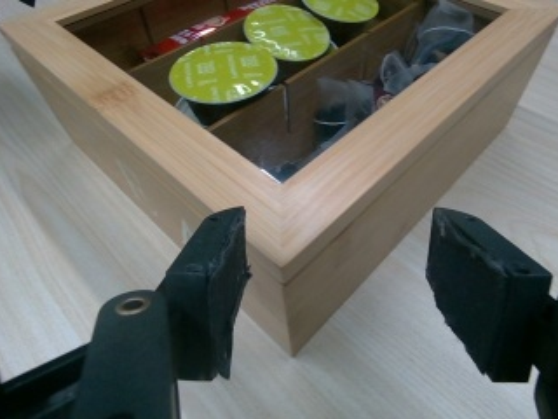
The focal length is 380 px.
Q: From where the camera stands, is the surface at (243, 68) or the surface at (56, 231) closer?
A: surface at (243, 68)
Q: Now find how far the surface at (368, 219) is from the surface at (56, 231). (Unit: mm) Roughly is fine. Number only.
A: 193
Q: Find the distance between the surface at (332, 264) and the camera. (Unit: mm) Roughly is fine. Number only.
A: 145
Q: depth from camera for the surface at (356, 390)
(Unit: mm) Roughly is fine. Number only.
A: 169
